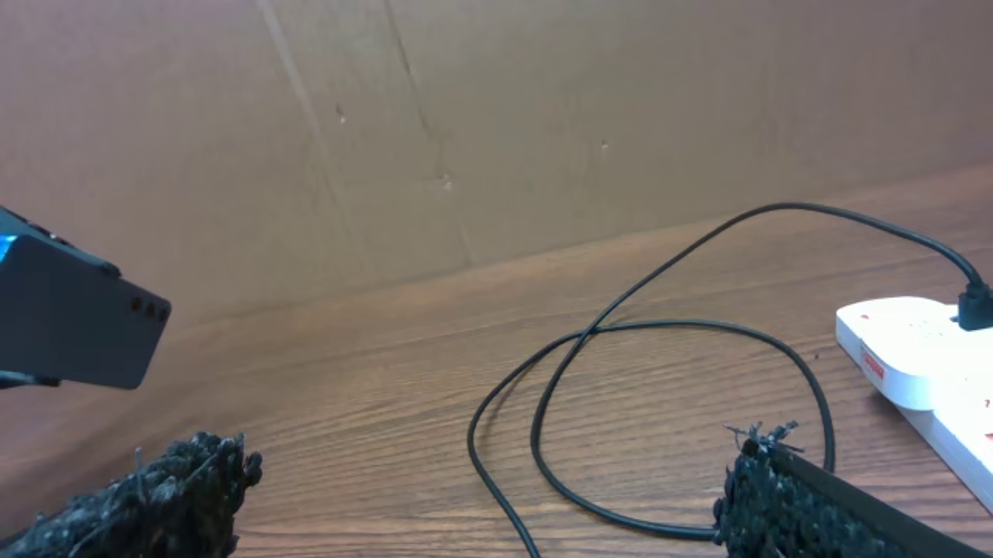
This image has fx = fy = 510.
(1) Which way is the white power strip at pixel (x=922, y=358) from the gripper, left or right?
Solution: Pretty sure it's right.
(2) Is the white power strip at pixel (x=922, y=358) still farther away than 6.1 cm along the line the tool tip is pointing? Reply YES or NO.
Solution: YES
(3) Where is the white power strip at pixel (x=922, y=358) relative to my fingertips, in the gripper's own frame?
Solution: The gripper should go 22.6 cm to the right, 7.7 cm down and 15.1 cm forward.
